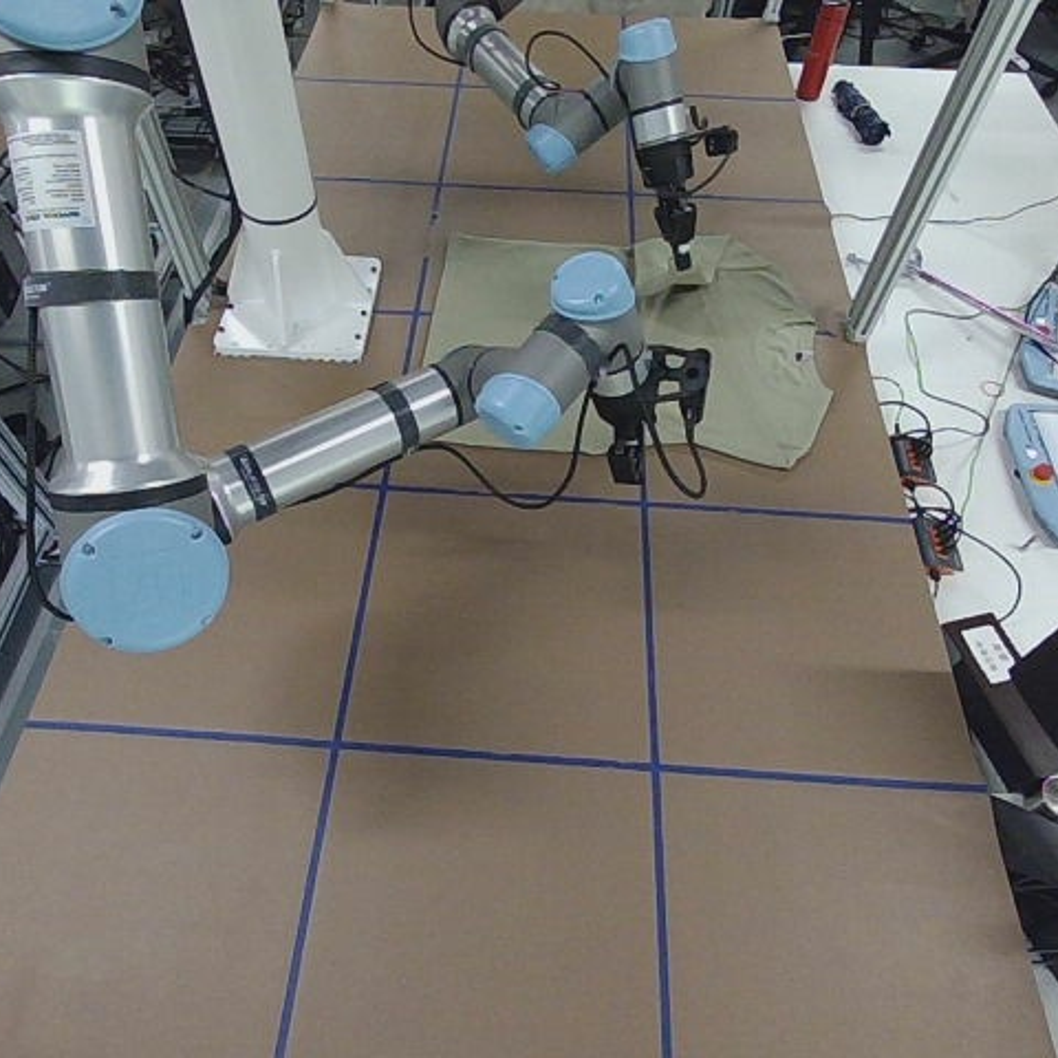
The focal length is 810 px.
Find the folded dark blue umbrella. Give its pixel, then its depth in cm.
(869, 124), 196.7 cm
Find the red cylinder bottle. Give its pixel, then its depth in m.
(825, 36), 1.979 m
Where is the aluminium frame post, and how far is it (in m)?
(858, 314), 1.383 m
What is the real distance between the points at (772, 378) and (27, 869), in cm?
127.8
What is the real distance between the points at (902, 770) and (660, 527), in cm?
44.5
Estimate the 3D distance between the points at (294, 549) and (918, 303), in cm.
134.2
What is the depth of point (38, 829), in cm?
96.4
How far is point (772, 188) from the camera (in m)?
1.71
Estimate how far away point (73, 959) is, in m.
0.89
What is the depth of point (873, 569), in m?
1.18
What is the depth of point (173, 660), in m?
1.09
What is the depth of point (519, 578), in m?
1.16
